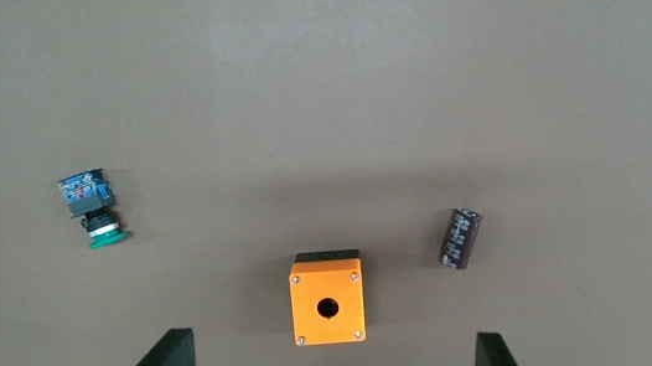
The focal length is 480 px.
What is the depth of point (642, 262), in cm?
56.0
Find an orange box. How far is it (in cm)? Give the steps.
Pixel: (325, 279)
Edges: (323, 252), (329, 343)
Size in the image = √((329 − 323)² + (343 − 252)²) = 91 px
Real size ≈ 9.4 cm
Depth = focal length × real size ÷ size in the image = 480 × 9.4 ÷ 91 = 49.6 cm
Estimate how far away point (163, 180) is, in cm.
51.7
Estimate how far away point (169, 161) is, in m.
0.513
